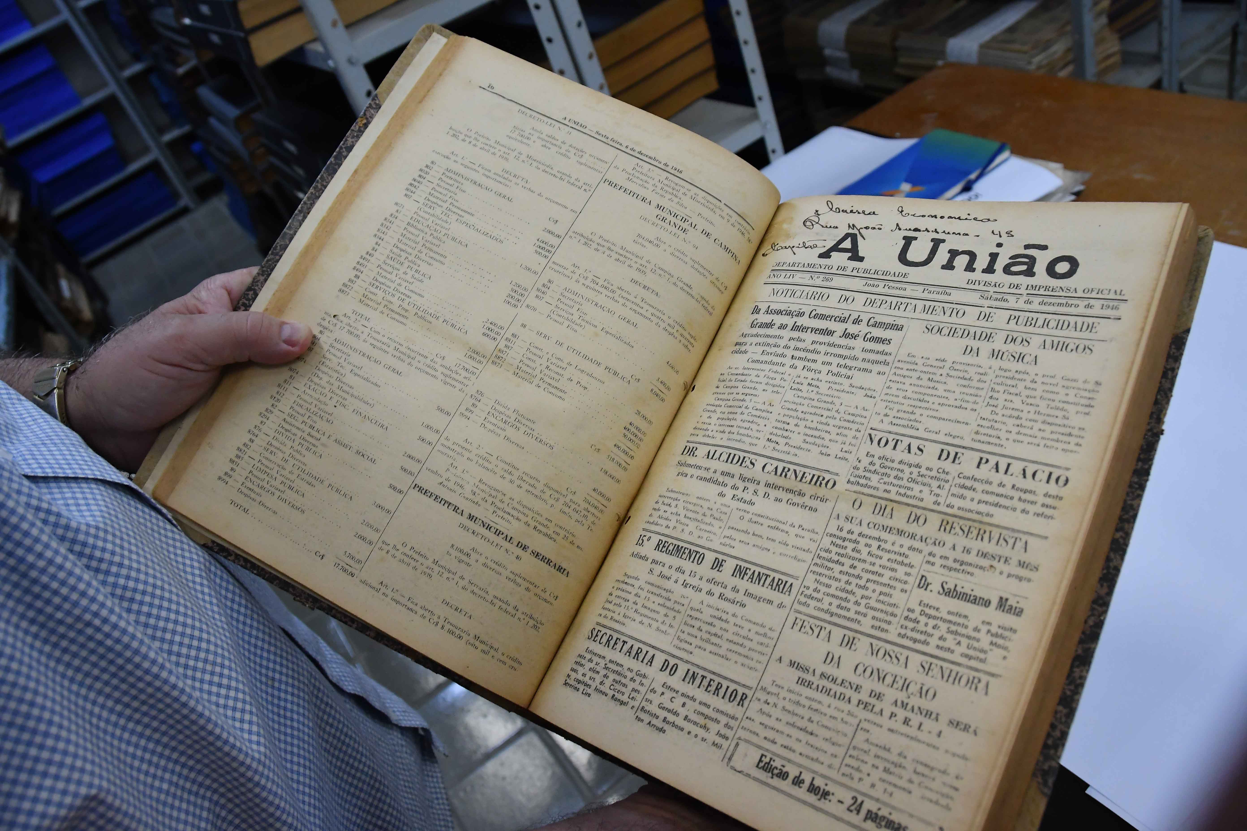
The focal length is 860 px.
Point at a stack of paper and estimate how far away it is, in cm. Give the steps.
Position in the image: (874, 152)
Endpoints: (764, 167), (1081, 182)
Apparent size = sqrt((1081 - 764)**2 + (182 - 167)**2) = 317 px
Actual size ~ 28.7 cm
Depth = focal length * actual size / apparent size = 860 * 28.7 / 317 = 77.9 cm
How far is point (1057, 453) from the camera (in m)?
0.409
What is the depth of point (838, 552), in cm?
43.1
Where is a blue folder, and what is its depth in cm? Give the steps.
Position in the image: (933, 167)
Endpoints: (841, 192), (1008, 146)
Apparent size = sqrt((1008 - 841)**2 + (192 - 146)**2) = 173 px
Actual size ~ 14.5 cm
Depth = focal length * actual size / apparent size = 860 * 14.5 / 173 = 72.1 cm
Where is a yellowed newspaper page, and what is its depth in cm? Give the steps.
Position in the image: (478, 359)
Endpoints: (338, 603), (622, 105)
Apparent size = sqrt((622 - 338)**2 + (603 - 105)**2) = 573 px
Actual size ~ 33.1 cm
Depth = focal length * actual size / apparent size = 860 * 33.1 / 573 = 49.7 cm
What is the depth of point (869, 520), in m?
0.431
